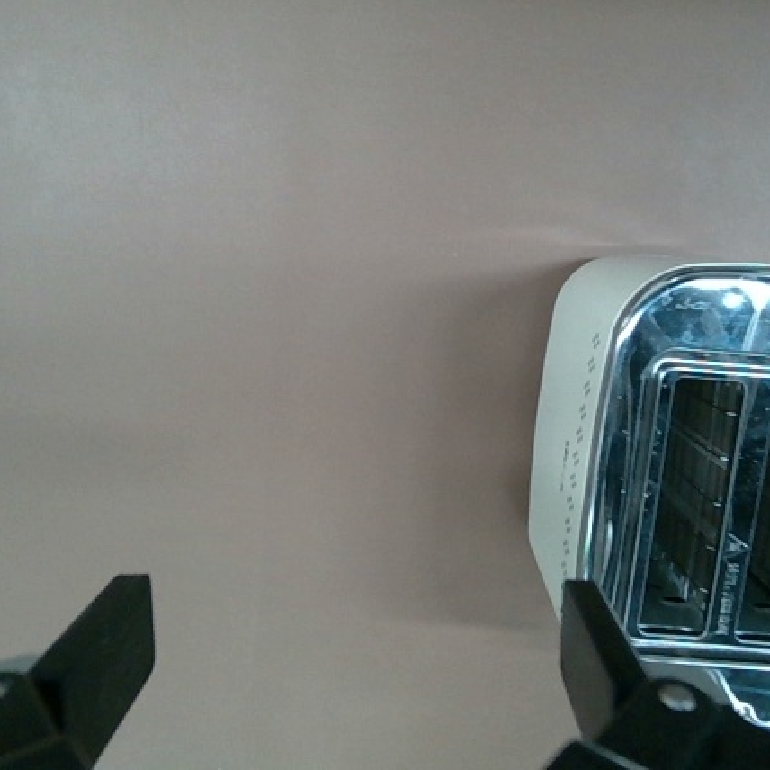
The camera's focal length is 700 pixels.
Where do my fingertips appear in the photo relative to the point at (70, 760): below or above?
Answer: Above
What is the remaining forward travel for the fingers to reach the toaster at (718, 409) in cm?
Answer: 18.9cm
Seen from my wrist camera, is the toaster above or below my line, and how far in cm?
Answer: Up by 0.3cm
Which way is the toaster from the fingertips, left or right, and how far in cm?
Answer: Right by 17.0cm
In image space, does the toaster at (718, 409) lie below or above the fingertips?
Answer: Above
